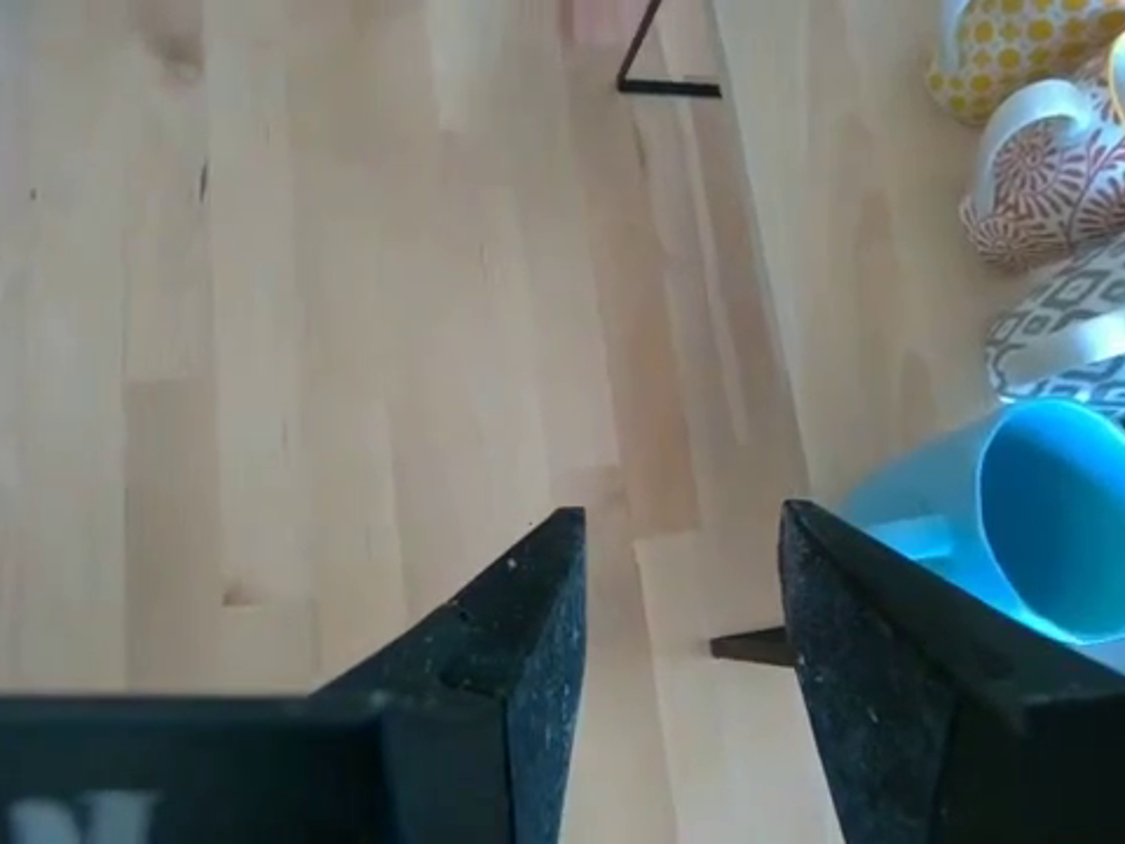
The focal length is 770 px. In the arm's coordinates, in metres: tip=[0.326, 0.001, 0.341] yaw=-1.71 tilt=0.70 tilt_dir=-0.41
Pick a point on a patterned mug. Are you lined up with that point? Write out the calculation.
Patterned mug: pixel (1016, 43)
Going straight down, the gripper lands at: (486, 635)
Error right in the picture ≈ 0.229 m
Error up in the picture ≈ 0.276 m
Picture right, in the arm's axes = (cos(yaw), sin(yaw)) = (cos(-1.71), sin(-1.71)) = (-0.139, -0.990)
Picture up, in the arm's axes = (-sin(yaw), cos(yaw)) = (0.990, -0.139)
Move = error right · picture right + error up · picture up = 0.229 · (-0.139, -0.990) + 0.276 · (0.990, -0.139) = (0.241, -0.265) m
Target = tip + move = (0.326, 0.001) + (0.241, -0.265) = (0.567, -0.264) m
Length of the move = √(0.241² + (-0.265)²) = 0.358 m
Lined up (within 0.02 m)? 0.358 ≥ 0.02, so no
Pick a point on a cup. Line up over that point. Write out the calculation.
Cup: pixel (1020, 505)
Going straight down, the gripper lands at: (486, 635)
Error right in the picture ≈ 0.207 m
Error up in the picture ≈ 0.049 m
Picture right, in the arm's axes = (cos(yaw), sin(yaw)) = (cos(-1.71), sin(-1.71)) = (-0.139, -0.990)
Picture up, in the arm's axes = (-sin(yaw), cos(yaw)) = (0.990, -0.139)
Move = error right · picture right + error up · picture up = 0.207 · (-0.139, -0.990) + 0.049 · (0.990, -0.139) = (0.020, -0.212) m
Target = tip + move = (0.326, 0.001) + (0.020, -0.212) = (0.346, -0.211) m
Length of the move = √(0.020² + (-0.212)²) = 0.213 m
Lined up already (within 0.02 m)? 0.213 ≥ 0.02, so no
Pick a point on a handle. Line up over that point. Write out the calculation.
Handle: pixel (1053, 97)
Going straight down, the gripper lands at: (486, 635)
Error right in the picture ≈ 0.211 m
Error up in the picture ≈ 0.216 m
Picture right, in the arm's axes = (cos(yaw), sin(yaw)) = (cos(-1.71), sin(-1.71)) = (-0.139, -0.990)
Picture up, in the arm's axes = (-sin(yaw), cos(yaw)) = (0.990, -0.139)
Move = error right · picture right + error up · picture up = 0.211 · (-0.139, -0.990) + 0.216 · (0.990, -0.139) = (0.185, -0.239) m
Target = tip + move = (0.326, 0.001) + (0.185, -0.239) = (0.511, -0.238) m
Length of the move = √(0.185² + (-0.239)²) = 0.302 m
Lined up already (within 0.02 m)? 0.302 ≥ 0.02, so no
